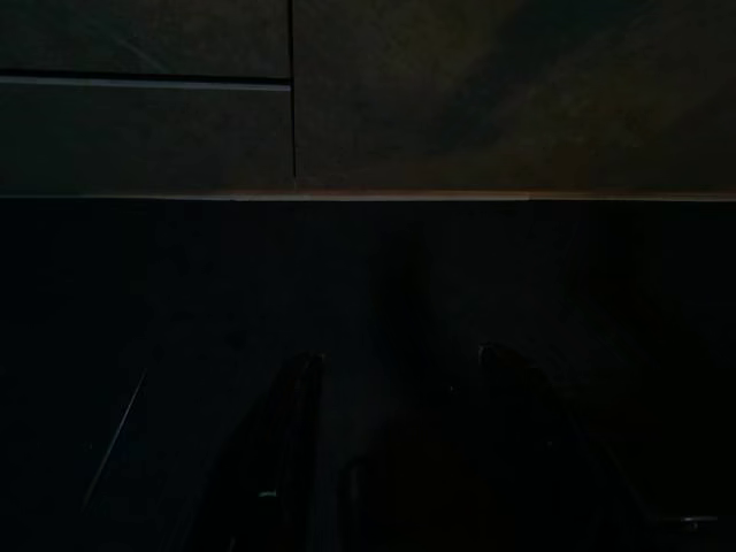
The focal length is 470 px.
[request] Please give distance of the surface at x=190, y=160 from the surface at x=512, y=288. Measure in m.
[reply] Approx. 0.498 meters.
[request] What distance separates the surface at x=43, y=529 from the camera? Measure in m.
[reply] Approx. 0.595 meters.
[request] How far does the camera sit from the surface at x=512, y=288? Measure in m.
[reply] Approx. 0.729 meters.
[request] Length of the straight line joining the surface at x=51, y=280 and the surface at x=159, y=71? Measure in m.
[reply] Approx. 0.460 meters.
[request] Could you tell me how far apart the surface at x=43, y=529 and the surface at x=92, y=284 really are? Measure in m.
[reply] Approx. 0.326 meters.
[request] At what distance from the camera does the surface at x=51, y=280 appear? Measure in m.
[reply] Approx. 0.647 meters.
